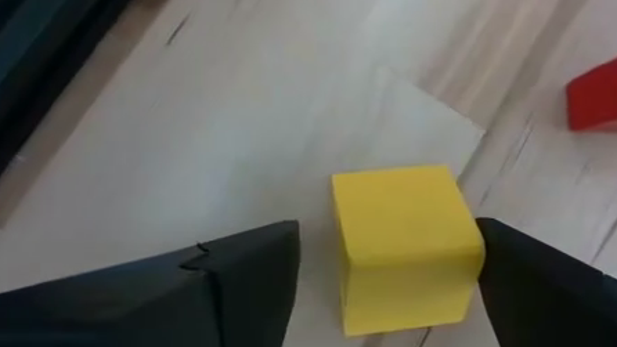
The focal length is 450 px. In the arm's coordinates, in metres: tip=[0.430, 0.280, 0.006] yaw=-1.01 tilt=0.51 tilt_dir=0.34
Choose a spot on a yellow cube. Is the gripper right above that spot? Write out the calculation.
Yellow cube: at (404, 245)
Spot straight below the gripper: (384, 240)
Error right in the image ≈ 0.000 m
Error up in the image ≈ -0.001 m
Image right, in the arm's axes = (cos(yaw), sin(yaw)) = (cos(-1.01), sin(-1.01)) = (0.532, -0.847)
Image up, in the arm's axes = (-sin(yaw), cos(yaw)) = (0.847, 0.532)
Move = error right × image right + error up × image up = 0.000 × (0.532, -0.847) + (-0.001) × (0.847, 0.532) = (-0.001, -0.001) m
New position = tip + move = (0.430, 0.280) + (-0.001, -0.001) = (0.429, 0.279) m
Length of the move = √((-0.001)² + (-0.001)²) = 0.001 m
Lined up (within 0.02 m)? 0.001 < 0.02, so yes
